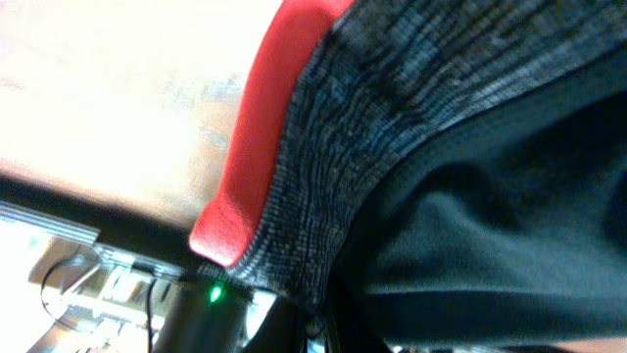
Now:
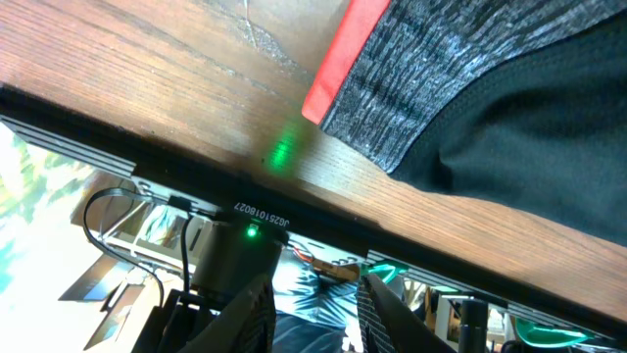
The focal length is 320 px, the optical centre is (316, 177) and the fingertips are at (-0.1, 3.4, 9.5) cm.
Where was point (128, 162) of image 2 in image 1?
[91, 229]
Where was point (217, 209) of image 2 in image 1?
[180, 273]
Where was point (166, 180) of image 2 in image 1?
[129, 247]
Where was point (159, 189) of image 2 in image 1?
[121, 256]
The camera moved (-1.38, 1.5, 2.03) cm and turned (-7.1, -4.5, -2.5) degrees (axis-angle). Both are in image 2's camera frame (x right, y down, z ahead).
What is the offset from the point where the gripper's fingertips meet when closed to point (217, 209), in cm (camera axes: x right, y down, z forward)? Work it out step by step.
In image 1: (180, 273)
Lens distortion: small
Corrected for the turn = (180, 273) rotated by (7.1, 4.5, 2.5) degrees = (209, 224)
Shift in y = 224 - 209 = 15 px
Pixels from centre = 224 - 177 = 47 px
Depth = (focal length * move down - pixels from centre * move ahead) / shift = (320 * 1.5 - 47 * 2.03) / 15 = (480 - 95.41) / 15 = 384.59 / 15 = 25.6 cm
Right of the camera = (x - centre x) * depth / focal length = (217 - 316) * 25.6 / 320 = -7.9 cm
Down from the camera = (y - centre y) * depth / focal length = (209 - 177) * 25.6 / 320 = 2.6 cm
Offset = (right, down, depth) - fingertips = (-7.9, 2.6, 25.6) - (-0.1, 3.4, 9.5) = (-7.8, -0.8, 16.1) cm
Between the fingers? no
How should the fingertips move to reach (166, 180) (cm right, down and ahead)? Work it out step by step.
In image 1: (129, 247)
Lens distortion: small
Corrected for the turn = (129, 247) rotated by (7.1, 4.5, 2.5) degrees = (162, 197)
Shift in y = 197 - 180 = 17 px
Pixels from centre = 197 - 177 = 20 px
Depth = (focal length * move down - pixels from centre * move ahead) / shift = (320 * 1.5 - 20 * 2.03) / 17 = (480 - 40.6) / 17 = 439.4 / 17 = 25.8 cm
Right of the camera = (x - centre x) * depth / focal length = (166 - 316) * 25.8 / 320 = -12.1 cm
Down from the camera = (y - centre y) * depth / focal length = (180 - 177) * 25.8 / 320 = 0.2 cm
Offset = (right, down, depth) - fingertips = (-12.1, 0.2, 25.8) - (-0.1, 3.4, 9.5) = (-12.0, -3.2, 16.3) cm
Between the fingers? no
